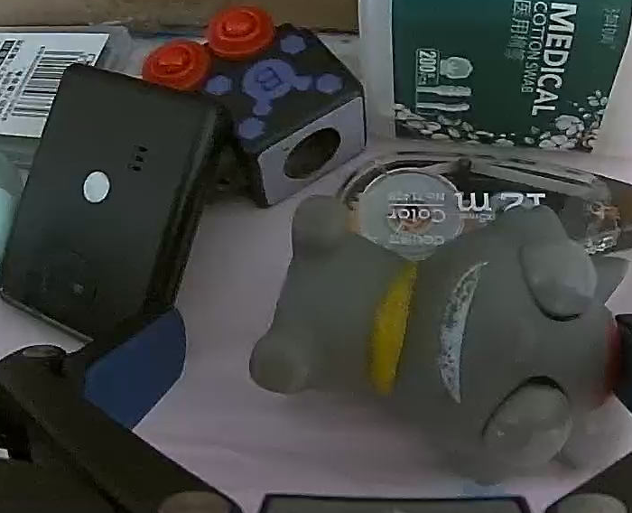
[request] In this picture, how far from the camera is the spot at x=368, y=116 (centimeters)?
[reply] I'd say 17.3 centimeters.
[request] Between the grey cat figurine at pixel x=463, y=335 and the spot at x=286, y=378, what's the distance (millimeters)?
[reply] It comes to 31 millimeters.
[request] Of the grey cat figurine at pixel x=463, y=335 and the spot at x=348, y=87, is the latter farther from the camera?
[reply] Yes
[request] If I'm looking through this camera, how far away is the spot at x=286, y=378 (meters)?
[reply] That's 0.113 meters.
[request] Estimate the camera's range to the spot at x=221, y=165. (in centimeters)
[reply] I'd estimate 16.3 centimeters.
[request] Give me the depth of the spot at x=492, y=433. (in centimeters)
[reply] 10.7 centimeters or so.
